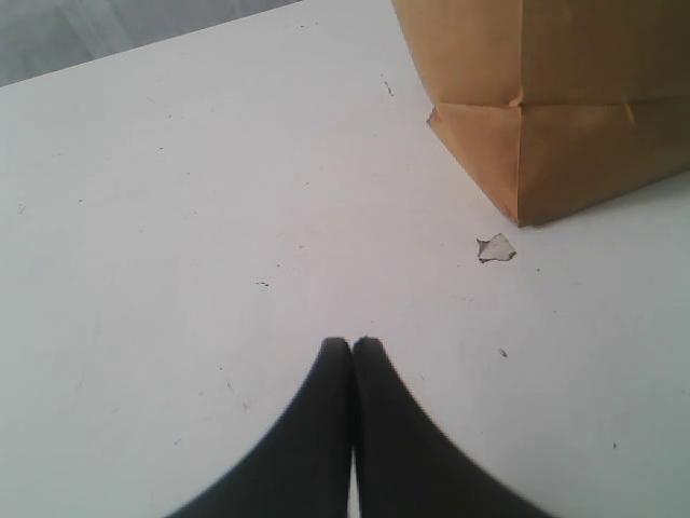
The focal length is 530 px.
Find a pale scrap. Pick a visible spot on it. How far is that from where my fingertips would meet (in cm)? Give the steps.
Where the fingertips would meet: at (350, 376), depth ~ 12.0 cm
Pale scrap: at (496, 248), depth ~ 30.2 cm
Ahead = object depth - fingertip depth = 30.2 - 12.0 = 18.2 cm
Right of the fingertips ~ 8.5 cm
Down from the fingertips ~ -2.4 cm
Straight-line distance = sqrt(ahead**2 + right**2 + down**2) = sqrt(18.2**2 + 8.5**2 + (-2.4)**2) = 20.2 cm
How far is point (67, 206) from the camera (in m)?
0.436
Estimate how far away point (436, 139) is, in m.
0.389
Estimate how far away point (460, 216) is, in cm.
32.8
